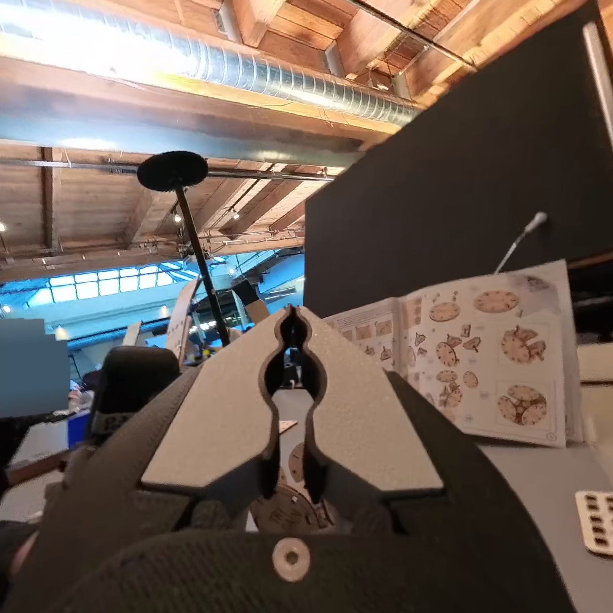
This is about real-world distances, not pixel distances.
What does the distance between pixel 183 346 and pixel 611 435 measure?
4.354 feet

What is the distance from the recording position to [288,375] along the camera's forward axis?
85.3 cm

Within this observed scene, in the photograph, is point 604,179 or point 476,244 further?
point 476,244

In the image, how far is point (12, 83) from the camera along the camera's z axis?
6.644 ft

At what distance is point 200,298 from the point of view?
4929 millimetres

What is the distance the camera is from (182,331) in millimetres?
1377

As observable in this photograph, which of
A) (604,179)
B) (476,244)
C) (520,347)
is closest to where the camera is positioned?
(520,347)

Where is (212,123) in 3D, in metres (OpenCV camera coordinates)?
(-0.822, -1.539, 2.913)

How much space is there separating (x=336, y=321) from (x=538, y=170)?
311 millimetres

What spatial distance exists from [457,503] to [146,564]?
0.06 metres

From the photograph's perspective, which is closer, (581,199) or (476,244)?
(581,199)

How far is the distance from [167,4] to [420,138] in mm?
3029

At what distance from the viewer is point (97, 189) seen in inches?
168.36

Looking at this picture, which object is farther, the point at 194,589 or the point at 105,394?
the point at 105,394

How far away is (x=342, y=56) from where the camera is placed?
349.2cm

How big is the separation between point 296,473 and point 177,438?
0.24m

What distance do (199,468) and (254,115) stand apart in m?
3.58

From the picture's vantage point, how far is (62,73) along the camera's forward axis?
220.5 centimetres

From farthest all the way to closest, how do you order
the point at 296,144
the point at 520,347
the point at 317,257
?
the point at 296,144
the point at 317,257
the point at 520,347

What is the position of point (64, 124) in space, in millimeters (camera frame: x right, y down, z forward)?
(-1653, -1214, 2258)

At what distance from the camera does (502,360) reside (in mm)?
322

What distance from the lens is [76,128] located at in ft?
7.60

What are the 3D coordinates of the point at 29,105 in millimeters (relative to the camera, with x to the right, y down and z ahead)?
(-1759, -1249, 2105)
